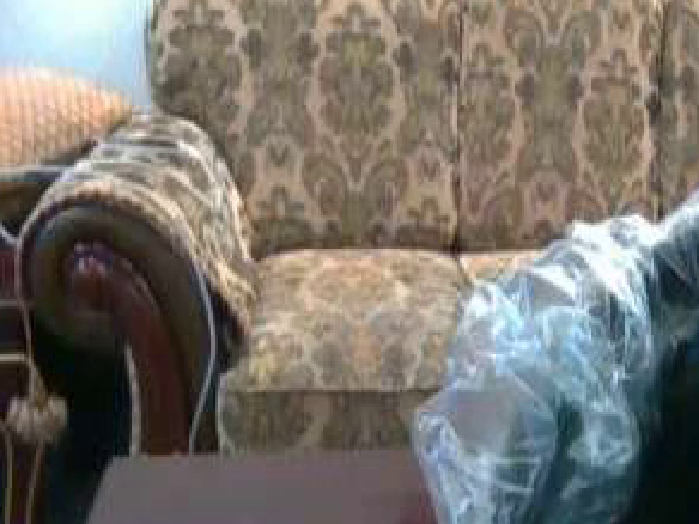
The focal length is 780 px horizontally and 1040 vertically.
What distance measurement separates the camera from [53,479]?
1.55 meters

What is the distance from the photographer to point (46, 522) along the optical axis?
159.1 centimetres

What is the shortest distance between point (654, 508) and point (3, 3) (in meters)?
2.26

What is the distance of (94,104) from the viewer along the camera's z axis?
1929mm

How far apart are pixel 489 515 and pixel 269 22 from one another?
185.0 cm

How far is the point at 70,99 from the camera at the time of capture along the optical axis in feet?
6.30

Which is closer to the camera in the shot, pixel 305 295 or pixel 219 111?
pixel 305 295

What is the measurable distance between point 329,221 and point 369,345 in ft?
1.73

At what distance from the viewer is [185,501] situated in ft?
3.13

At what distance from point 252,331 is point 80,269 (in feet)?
1.04

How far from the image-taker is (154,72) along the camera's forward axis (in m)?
1.96

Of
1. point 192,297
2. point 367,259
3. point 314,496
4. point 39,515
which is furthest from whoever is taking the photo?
point 367,259

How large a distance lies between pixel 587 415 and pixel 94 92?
1.95 meters

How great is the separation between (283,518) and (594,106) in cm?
139.7

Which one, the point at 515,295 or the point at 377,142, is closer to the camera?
the point at 515,295

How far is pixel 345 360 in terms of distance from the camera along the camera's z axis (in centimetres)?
144.9

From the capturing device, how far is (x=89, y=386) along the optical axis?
4.963 feet

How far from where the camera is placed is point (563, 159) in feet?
6.55

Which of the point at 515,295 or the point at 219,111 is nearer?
the point at 515,295

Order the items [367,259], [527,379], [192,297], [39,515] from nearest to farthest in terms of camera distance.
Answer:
[527,379] → [192,297] → [39,515] → [367,259]

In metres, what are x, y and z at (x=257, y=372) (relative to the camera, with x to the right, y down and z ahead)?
(-0.167, 0.152, 1.442)

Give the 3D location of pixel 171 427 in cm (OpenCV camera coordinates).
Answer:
(-32.7, 23.0, 145.9)

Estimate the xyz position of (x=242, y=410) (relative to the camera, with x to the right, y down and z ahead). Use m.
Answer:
(-0.192, 0.203, 1.428)
